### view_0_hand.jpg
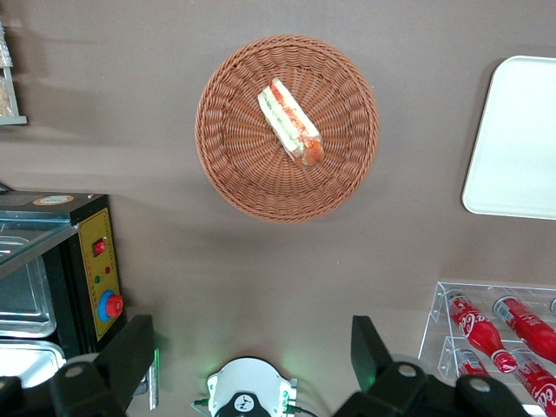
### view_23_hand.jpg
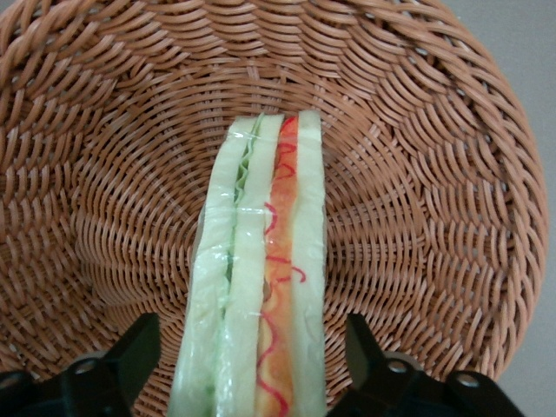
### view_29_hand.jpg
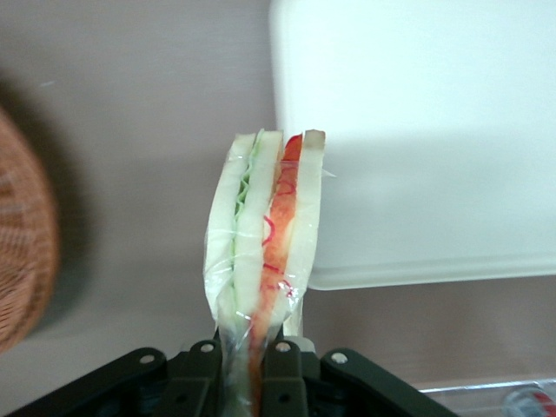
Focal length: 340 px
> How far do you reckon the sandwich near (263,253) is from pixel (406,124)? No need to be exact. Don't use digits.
Two hundred fifteen millimetres.
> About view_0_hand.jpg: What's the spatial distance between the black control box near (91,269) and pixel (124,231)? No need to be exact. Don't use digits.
One hundred three millimetres.
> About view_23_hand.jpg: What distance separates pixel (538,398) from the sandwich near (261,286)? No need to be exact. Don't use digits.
Two hundred forty-nine millimetres.
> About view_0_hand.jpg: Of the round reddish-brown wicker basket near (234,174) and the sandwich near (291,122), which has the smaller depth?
The sandwich.
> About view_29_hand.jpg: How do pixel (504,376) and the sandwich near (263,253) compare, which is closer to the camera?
The sandwich near (263,253).
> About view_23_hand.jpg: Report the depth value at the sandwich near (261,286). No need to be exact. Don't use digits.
One hundred eighteen millimetres.
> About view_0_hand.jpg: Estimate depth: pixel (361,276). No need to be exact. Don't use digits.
Six hundred seventy-two millimetres.
